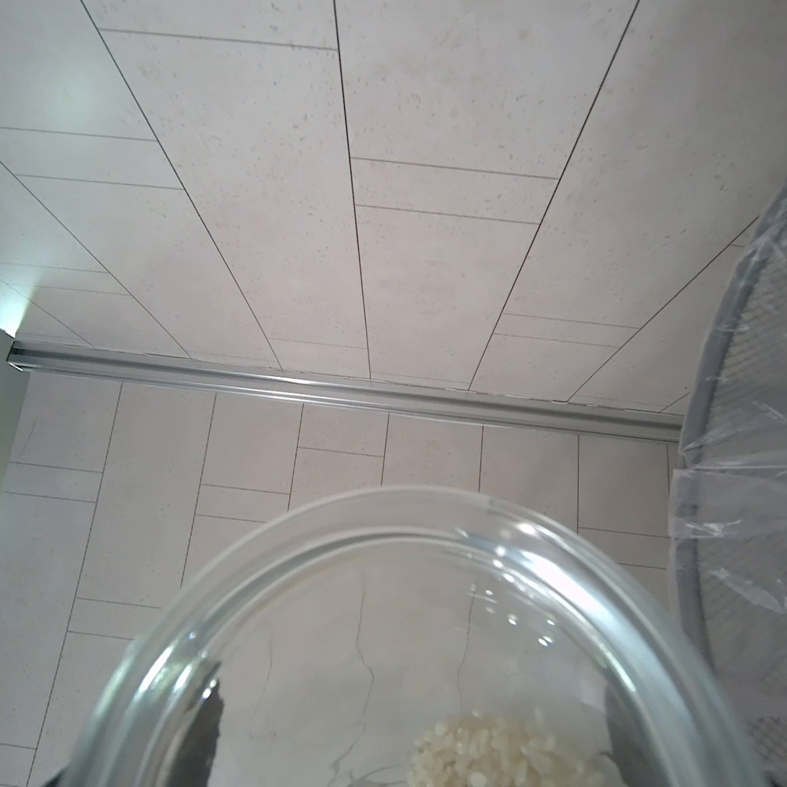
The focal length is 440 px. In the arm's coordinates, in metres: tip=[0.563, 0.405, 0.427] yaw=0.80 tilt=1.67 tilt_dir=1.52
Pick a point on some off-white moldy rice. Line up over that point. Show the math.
Off-white moldy rice: pixel (512, 761)
Where the gripper would land: (406, 669)
Offset right in the image ≈ -0.005 m (measured parallel to the ground, though from here the point appears right of the landing spot)
Offset up in the image ≈ -0.030 m
Image right, in the arm's axes = (cos(yaw), sin(yaw)) = (cos(0.80), sin(0.80)) = (0.697, 0.717)
Image up, in the arm's axes = (-sin(yaw), cos(yaw)) = (-0.717, 0.697)
Move = offset right * image right + offset up * image up = -0.005 * (0.697, 0.717) + (-0.030) * (-0.717, 0.697) = (0.018, -0.024) m
Goal = tip + move = (0.563, 0.405) + (0.018, -0.024) = (0.581, 0.381) m
Length of the move = sqrt(0.018^2 + (-0.024)^2) = 0.030 m
Lined up already (within 0.02 m)? 0.030 >= 0.02, so no
